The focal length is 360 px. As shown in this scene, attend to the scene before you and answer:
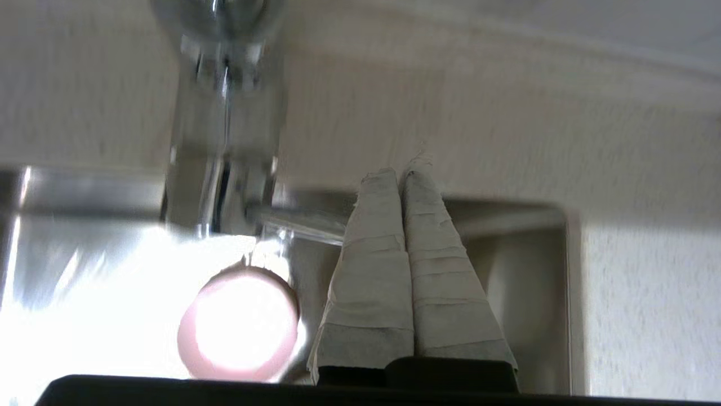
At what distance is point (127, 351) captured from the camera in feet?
1.33

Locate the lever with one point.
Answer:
(298, 223)

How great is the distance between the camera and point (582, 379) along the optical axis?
0.29m

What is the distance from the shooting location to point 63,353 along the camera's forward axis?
38.9 centimetres

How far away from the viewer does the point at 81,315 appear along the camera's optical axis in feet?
1.29

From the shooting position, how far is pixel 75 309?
39.4 cm

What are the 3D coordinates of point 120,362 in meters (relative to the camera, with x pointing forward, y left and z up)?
(0.404, 0.271, -0.177)

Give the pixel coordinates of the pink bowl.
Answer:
(239, 324)

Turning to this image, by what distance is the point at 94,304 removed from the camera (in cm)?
39.9

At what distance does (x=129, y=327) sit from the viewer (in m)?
0.41

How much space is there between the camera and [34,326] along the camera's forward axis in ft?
1.26
